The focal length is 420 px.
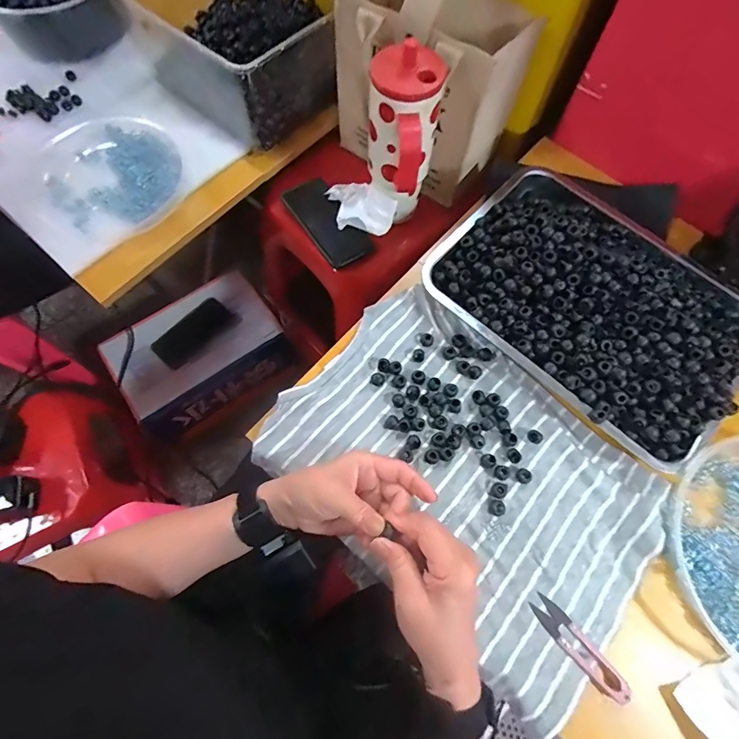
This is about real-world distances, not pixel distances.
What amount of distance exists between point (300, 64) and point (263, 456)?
570 mm

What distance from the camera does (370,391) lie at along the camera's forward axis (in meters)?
0.471

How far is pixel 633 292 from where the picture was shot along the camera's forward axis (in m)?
0.444

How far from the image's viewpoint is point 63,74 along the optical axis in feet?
2.160

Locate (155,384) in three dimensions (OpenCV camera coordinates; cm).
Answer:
(-42.4, 3.0, 82.8)

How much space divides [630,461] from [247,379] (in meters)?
0.744

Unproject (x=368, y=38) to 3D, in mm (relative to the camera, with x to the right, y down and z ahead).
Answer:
(-1, -413, 522)

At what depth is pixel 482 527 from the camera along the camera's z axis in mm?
422

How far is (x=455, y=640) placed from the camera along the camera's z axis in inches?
12.19

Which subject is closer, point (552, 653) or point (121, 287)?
point (552, 653)

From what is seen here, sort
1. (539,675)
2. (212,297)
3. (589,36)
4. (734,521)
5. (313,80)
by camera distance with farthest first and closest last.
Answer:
1. (212,297)
2. (313,80)
3. (589,36)
4. (734,521)
5. (539,675)

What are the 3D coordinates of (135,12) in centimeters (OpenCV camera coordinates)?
(-37.6, -57.4, 67.3)

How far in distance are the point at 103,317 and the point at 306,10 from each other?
31.58 inches

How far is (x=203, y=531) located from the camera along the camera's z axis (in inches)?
15.32

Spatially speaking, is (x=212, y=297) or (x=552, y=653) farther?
(x=212, y=297)

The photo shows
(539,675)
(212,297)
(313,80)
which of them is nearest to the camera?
(539,675)

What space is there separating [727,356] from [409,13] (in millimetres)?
517

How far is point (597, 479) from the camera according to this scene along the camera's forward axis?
0.436 m

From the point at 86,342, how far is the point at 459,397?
0.959m

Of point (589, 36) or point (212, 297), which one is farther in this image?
point (212, 297)

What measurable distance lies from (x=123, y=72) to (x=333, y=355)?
2.026ft

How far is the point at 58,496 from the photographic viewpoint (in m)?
0.667

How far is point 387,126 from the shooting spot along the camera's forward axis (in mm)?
505
